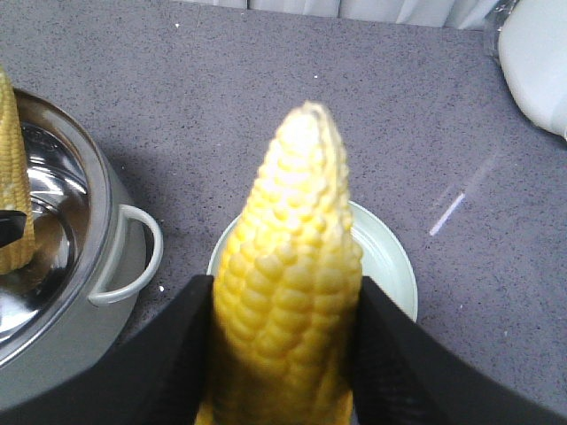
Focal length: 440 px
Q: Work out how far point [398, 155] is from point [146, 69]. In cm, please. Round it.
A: Around 31 cm.
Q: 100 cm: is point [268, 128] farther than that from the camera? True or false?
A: false
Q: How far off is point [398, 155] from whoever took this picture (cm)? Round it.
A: Point [398, 155] sits about 48 cm away.
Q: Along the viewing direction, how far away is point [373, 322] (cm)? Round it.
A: It's roughly 9 cm from the lens.
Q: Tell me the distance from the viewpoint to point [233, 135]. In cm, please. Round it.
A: I'd say 49 cm.
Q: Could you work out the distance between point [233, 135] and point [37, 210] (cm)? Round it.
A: Approximately 21 cm.
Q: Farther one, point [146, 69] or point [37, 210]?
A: Point [146, 69] is further away.
